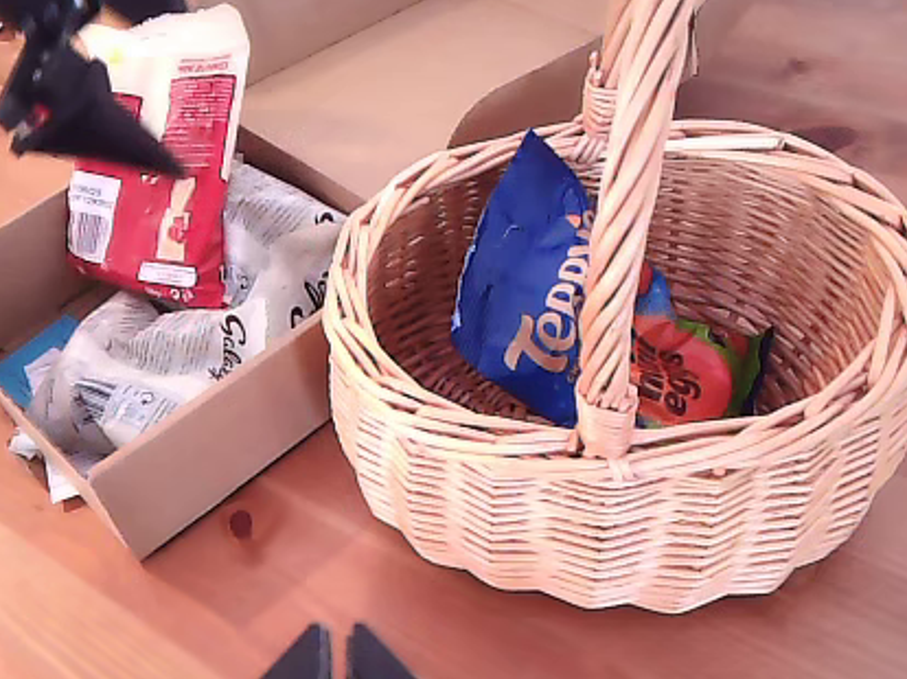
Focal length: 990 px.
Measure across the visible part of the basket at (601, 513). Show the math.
Real span ≈ 21.6 cm
Edges: (427, 559), (816, 146)
Span in the image = √((816 − 427)² + (559 − 146)²) = 567 px
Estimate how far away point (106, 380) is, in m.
0.49
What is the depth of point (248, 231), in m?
0.54
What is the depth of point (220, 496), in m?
0.47
